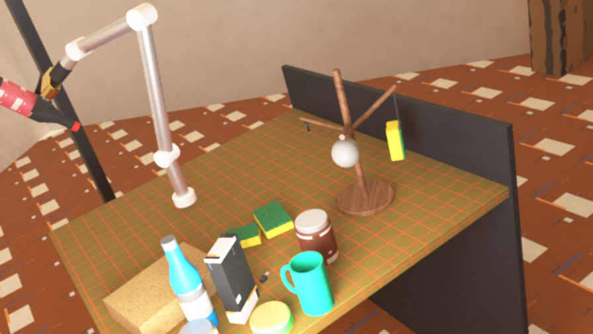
> Depth of the bottle at column 188, row 283 from the viewer? Reply in plain English.
Looks like 3.7 feet.
> How much distance separates the camera from the ball at column 345, row 152? Reply in plain English.
The camera is 4.1 feet from the ball at column 345, row 152.
> Depth to the jar at column 316, row 234, please. Reply in plain English.
The jar at column 316, row 234 sits about 4.1 feet away.
